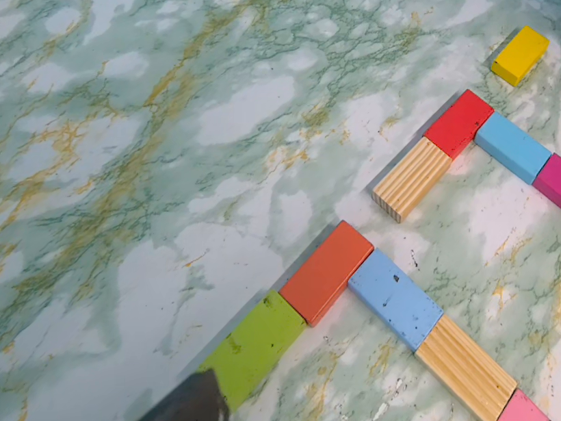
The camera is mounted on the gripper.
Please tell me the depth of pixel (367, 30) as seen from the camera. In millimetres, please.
412
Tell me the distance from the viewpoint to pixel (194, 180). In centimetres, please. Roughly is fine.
38
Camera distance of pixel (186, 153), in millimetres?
387
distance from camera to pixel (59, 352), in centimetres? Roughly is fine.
34
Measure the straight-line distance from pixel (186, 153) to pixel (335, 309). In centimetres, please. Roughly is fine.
16
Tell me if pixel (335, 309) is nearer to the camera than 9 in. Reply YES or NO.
NO
